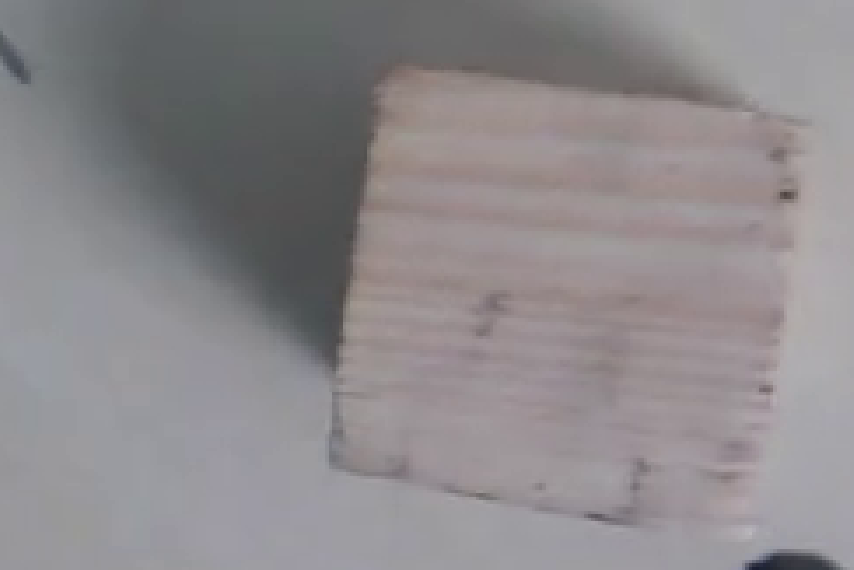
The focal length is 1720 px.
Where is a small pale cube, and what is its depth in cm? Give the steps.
Position in the image: (561, 333)
Edge pixels: (350, 274), (780, 328)
Span in pixels = √((780 - 350)² + (328 - 274)²) = 433 px
Actual span ≈ 5.0 cm
Depth = focal length · actual span / span in pixels = 1720 · 5.0 / 433 = 19.9 cm
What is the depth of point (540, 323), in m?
0.202
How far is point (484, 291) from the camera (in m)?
0.204
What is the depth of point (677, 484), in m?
0.199
